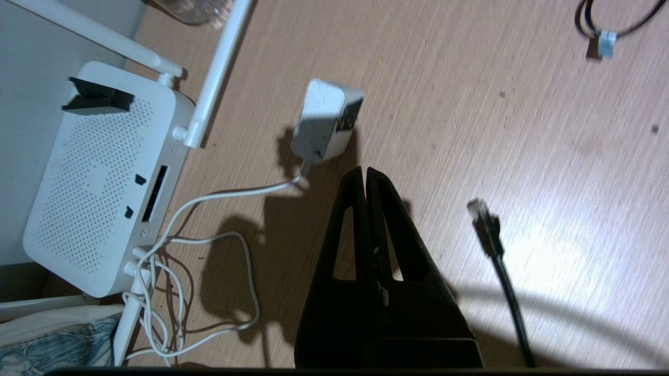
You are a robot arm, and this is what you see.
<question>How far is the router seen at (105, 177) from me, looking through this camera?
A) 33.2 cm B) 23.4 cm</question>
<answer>A) 33.2 cm</answer>
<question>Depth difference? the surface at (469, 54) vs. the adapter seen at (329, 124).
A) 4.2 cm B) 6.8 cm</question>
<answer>A) 4.2 cm</answer>
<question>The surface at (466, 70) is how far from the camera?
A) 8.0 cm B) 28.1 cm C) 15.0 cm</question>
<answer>B) 28.1 cm</answer>
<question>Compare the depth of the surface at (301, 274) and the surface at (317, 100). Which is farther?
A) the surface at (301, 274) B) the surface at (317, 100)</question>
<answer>A) the surface at (301, 274)</answer>
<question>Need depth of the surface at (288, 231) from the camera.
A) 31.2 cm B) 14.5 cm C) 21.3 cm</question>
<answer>A) 31.2 cm</answer>
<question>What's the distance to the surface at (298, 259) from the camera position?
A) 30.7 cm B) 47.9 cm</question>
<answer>A) 30.7 cm</answer>
